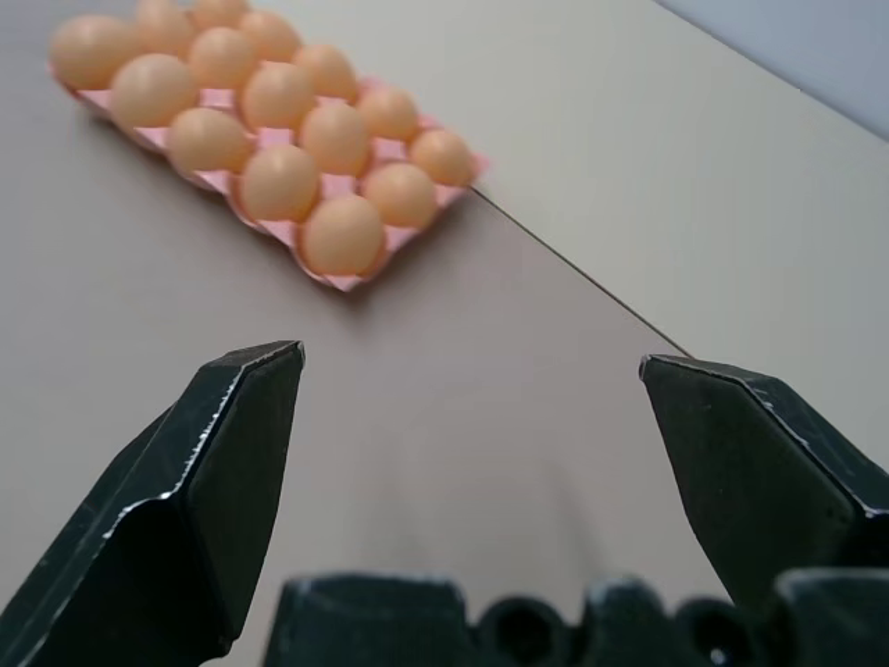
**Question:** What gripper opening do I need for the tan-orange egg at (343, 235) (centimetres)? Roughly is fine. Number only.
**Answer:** 4

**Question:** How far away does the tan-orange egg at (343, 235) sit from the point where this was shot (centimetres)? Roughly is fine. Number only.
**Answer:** 27

